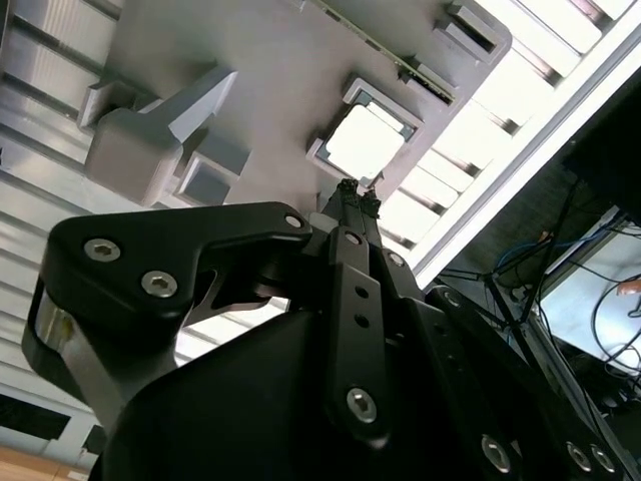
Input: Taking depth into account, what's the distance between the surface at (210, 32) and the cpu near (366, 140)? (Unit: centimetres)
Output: 12 centimetres
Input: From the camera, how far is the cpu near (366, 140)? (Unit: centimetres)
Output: 27 centimetres
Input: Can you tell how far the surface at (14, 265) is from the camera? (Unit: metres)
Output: 0.36 metres
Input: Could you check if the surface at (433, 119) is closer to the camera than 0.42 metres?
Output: yes
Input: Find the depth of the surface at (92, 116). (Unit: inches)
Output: 10 inches
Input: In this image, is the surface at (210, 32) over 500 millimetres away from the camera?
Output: no
